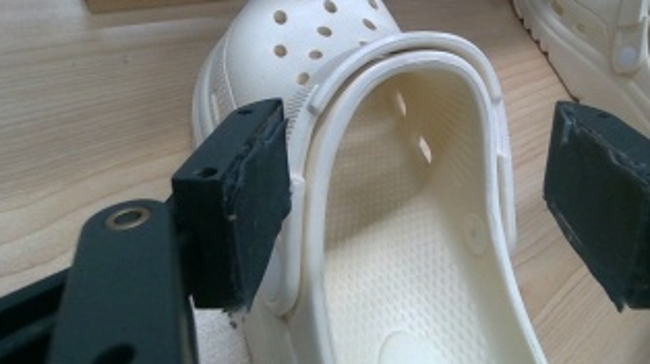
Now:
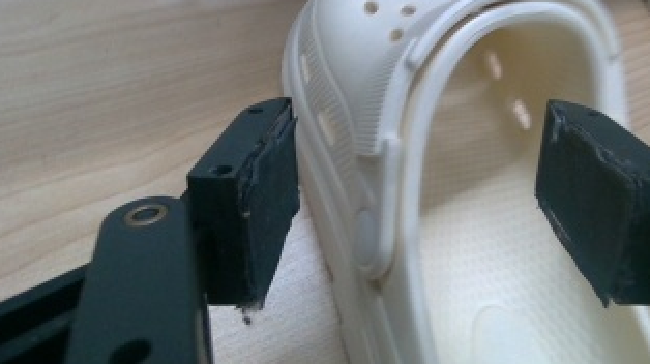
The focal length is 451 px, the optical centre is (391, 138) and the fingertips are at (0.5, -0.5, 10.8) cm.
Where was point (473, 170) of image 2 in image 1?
[380, 203]
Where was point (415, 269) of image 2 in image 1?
[320, 301]
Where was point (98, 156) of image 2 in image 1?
out of view
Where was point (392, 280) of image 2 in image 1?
[298, 313]
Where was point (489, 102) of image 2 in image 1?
[396, 137]
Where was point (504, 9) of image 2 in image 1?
[401, 57]
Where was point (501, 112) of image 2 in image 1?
[407, 147]
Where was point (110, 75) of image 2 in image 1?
out of view
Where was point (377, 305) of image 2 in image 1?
[285, 339]
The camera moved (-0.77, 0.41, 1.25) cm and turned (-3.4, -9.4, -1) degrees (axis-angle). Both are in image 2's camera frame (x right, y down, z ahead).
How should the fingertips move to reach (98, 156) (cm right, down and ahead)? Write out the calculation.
In image 1: out of view, so can't triangulate
Estimated depth ≈ 18.7 cm
Right of the camera ≈ -12.3 cm
Down from the camera ≈ 0.7 cm
From the fingertips = (right, down, depth) - fingertips = (-12.3, 0.7, 18.7) - (0.5, -0.5, 10.8) = (-12.8, 1.2, 7.9) cm
Would the fingertips close on that exact spot? no
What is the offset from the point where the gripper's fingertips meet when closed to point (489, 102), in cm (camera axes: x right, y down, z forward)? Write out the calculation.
In image 1: (396, 137)
Lens distortion: small
With the camera's turn undone = (396, 137) rotated by (3.4, 9.4, 1) degrees = (471, 111)
Parallax in x = 471 - 489 = -18 px
Pixels from centre = 471 - 391 = 80 px
Depth = (focal length × move right - pixels from centre × move ahead) / parallax = (451 × (-0.77) - 80 × 1.25) / (-18) = (-347.27 - 100) / (-18) = -447.27 / (-18) = 24.8 cm
Right of the camera = (x - centre x) × depth / focal length = (489 - 391) × 24.8 / 451 = 5.4 cm
Down from the camera = (y - centre y) × depth / focal length = (102 - 138) × 24.8 / 451 = -2.0 cm
From the fingertips = (right, down, depth) - fingertips = (5.4, -2.0, 24.8) - (0.5, -0.5, 10.8) = (4.9, -1.5, 14.0) cm
Would the fingertips close on that exact spot? no
